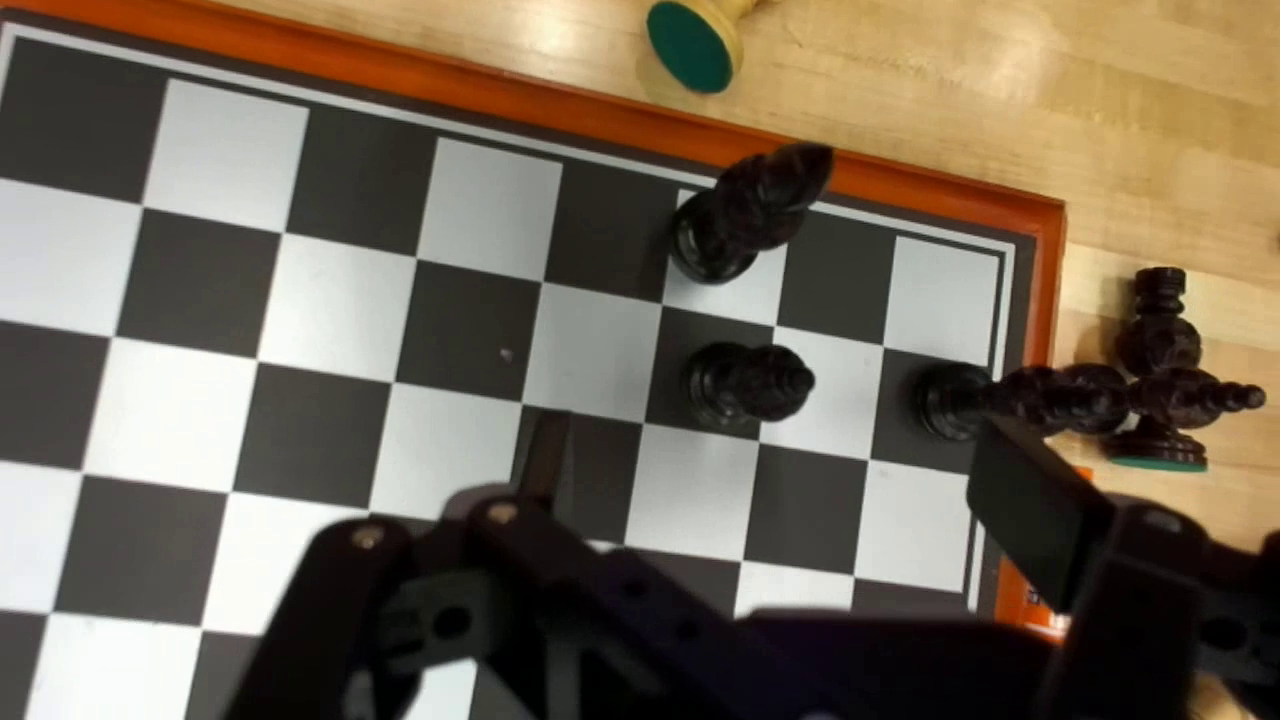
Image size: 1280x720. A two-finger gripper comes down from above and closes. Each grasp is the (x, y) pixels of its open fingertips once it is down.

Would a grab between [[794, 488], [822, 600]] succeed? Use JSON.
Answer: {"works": false, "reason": "misses"}

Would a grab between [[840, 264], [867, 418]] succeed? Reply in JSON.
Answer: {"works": false, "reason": "misses"}

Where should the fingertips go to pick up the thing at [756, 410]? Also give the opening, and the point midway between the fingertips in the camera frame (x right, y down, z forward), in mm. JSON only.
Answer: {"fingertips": [[731, 317], [740, 456]], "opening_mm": 43, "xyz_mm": [29, 8, 226]}

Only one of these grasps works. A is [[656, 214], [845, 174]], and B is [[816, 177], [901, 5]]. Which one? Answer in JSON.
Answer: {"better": "A", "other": "finger_hits_object"}

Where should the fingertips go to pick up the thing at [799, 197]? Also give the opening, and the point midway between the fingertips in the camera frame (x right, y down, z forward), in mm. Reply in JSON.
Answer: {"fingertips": [[696, 103], [818, 307]], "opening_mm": 64, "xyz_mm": [31, -42, 199]}

